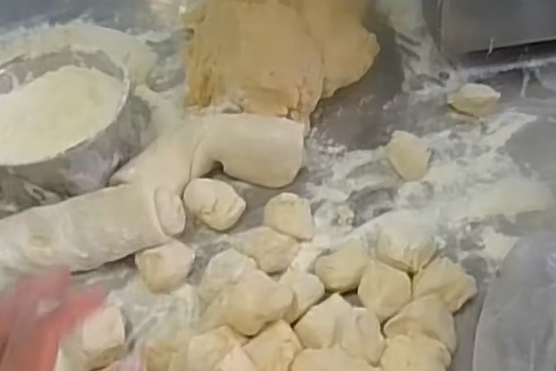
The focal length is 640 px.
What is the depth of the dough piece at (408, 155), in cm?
60.6
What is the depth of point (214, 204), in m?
0.574
